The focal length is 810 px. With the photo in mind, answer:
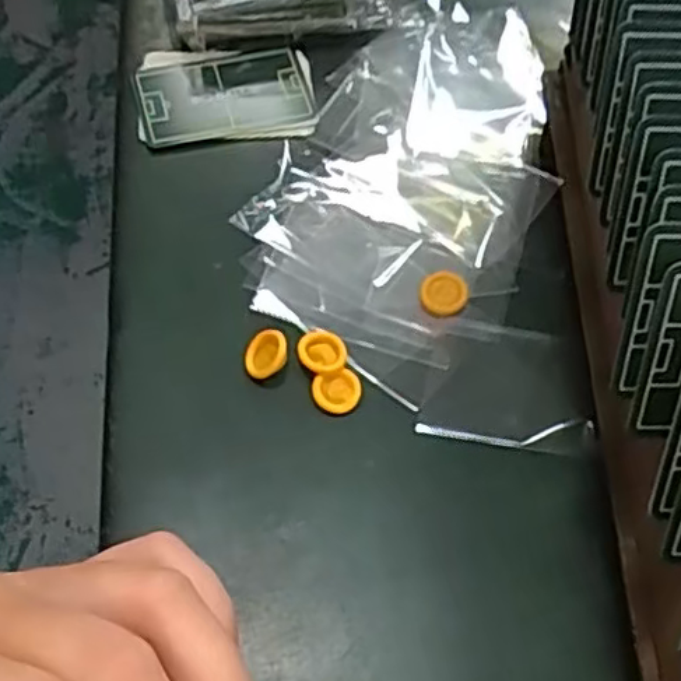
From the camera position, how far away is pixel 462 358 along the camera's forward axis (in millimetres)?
351

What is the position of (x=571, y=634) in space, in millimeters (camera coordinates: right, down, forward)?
(84, 106, 279)

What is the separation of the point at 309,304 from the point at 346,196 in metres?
0.06

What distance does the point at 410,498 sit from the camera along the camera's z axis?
31.3 centimetres

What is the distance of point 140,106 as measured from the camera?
0.43 meters

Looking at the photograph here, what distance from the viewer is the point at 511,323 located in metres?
0.36

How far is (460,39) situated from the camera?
461 mm

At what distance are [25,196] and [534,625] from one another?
1382 millimetres

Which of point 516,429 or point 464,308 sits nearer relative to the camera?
point 516,429

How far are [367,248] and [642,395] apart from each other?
0.536 feet

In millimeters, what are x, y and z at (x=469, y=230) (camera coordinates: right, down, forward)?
(58, -45, 384)

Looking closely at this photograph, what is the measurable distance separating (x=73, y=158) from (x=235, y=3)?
119.3 cm

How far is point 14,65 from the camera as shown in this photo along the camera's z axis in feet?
5.58

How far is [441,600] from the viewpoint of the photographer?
288 millimetres

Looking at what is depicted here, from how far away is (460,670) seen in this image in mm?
273

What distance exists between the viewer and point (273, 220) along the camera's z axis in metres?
0.39

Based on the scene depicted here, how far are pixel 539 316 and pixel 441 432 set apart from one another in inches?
2.83

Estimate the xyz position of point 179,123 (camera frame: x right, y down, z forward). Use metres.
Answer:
(-0.079, -0.101, 0.430)

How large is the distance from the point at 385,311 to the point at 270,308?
5.0 cm
